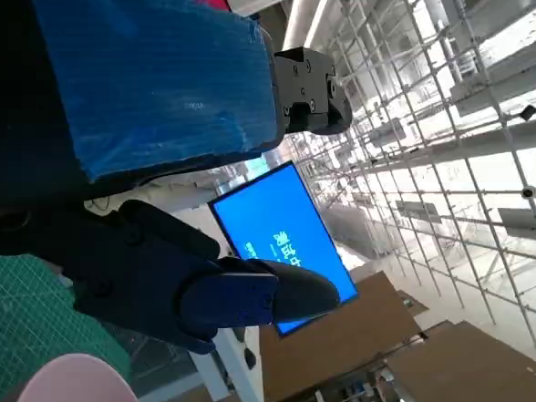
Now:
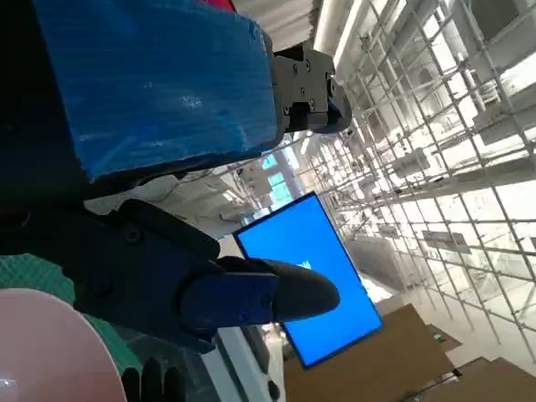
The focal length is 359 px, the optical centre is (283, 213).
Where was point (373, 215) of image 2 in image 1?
[348, 185]
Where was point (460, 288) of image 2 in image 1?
[430, 256]
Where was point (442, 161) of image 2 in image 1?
[418, 132]
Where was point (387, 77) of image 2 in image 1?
[367, 43]
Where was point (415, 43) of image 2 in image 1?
[396, 8]
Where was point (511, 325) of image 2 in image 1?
[475, 291]
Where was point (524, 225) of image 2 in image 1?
[493, 196]
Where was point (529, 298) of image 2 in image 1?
[492, 265]
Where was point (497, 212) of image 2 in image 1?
[468, 183]
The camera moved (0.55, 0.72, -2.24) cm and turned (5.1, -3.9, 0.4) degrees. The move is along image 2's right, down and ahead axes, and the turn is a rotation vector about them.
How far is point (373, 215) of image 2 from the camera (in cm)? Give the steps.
In image 1: (348, 185)
Lens distortion: small
Corrected for the turn = (348, 185) rotated by (-5.1, 3.9, -0.4) degrees = (373, 216)
Disparity in y = 216 − 215 = 1 px, too small to triangulate
Depth ≈ 585.6 cm
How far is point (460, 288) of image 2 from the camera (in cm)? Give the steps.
In image 1: (430, 256)
Lens distortion: small
Corrected for the turn = (430, 256) rotated by (-5.1, 3.9, -0.4) degrees = (462, 290)
Disparity in x = 462 − 460 = 2 px, too small to triangulate
Depth ≈ 471.4 cm
